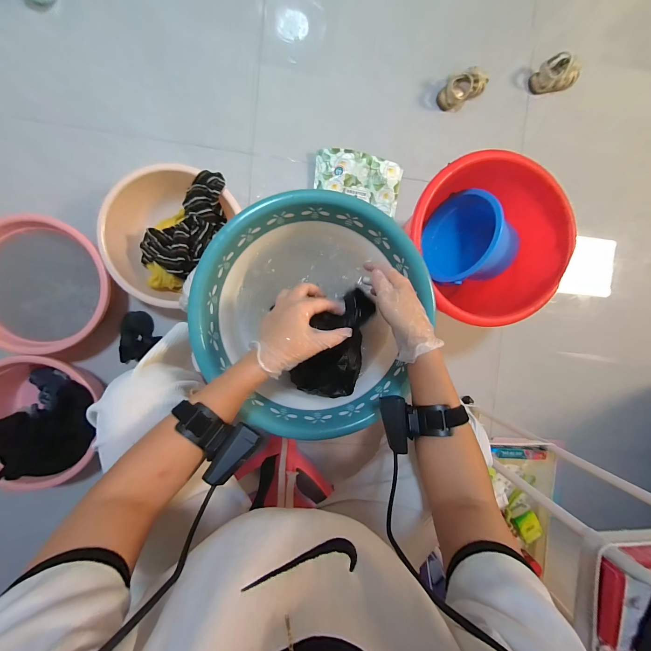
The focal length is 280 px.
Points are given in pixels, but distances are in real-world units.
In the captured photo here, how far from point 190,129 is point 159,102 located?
6.57 inches

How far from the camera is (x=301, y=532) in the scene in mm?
242

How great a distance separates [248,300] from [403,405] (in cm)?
33.3

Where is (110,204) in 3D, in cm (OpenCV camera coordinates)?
(-48.6, -27.5, 64.2)

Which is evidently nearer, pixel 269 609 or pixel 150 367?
pixel 269 609

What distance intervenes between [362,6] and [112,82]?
104.3 cm

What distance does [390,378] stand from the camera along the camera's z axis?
0.484m

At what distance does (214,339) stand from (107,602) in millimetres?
304

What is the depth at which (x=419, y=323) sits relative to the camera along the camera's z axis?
14.16 inches

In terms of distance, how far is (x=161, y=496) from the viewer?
0.930 feet

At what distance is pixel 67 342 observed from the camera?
0.666 m

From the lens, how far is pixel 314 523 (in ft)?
0.820

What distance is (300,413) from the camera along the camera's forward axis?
0.472 m

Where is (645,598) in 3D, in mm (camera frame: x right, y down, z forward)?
(349, 298, 310)

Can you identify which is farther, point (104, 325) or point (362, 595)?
point (104, 325)

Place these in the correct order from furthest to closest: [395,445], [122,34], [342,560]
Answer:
[122,34] > [395,445] > [342,560]

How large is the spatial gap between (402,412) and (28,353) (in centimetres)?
80.7

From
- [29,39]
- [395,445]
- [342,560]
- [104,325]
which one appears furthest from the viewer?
[29,39]

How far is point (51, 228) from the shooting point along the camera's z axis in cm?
62.8

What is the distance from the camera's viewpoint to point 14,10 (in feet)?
2.699

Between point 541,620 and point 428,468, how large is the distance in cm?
15.9

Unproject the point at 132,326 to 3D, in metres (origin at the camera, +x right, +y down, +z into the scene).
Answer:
(-0.484, 0.003, 0.711)

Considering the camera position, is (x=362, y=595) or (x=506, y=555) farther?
(x=506, y=555)
